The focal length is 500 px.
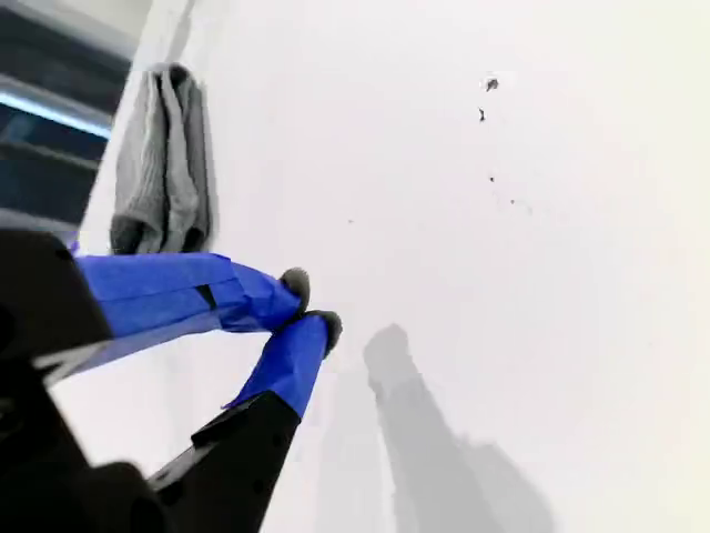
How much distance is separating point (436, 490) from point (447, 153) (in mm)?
108

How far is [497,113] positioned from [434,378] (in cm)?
8.7

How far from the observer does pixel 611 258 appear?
0.125 meters

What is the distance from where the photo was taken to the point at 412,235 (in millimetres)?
179

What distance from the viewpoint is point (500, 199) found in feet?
0.502

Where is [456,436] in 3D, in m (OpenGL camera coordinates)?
(0.029, -0.050, -0.149)

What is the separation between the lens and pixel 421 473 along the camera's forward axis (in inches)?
6.12

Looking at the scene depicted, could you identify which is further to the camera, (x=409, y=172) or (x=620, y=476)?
(x=409, y=172)

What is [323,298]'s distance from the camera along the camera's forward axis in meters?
0.213

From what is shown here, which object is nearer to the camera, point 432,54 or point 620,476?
point 620,476

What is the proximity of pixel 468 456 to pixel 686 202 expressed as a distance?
0.086 metres

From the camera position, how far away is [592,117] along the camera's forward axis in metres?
0.135

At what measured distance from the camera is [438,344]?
0.160m

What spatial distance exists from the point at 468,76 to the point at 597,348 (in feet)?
0.334

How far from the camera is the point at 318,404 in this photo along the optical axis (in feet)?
0.659

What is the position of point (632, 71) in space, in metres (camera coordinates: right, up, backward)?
(0.070, 0.050, -0.130)

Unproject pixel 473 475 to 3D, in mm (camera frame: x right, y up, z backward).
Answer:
(32, -59, -142)

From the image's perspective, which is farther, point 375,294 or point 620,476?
point 375,294

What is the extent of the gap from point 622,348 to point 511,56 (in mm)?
97

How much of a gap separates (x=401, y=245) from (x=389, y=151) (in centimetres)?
4.1

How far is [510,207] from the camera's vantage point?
150mm
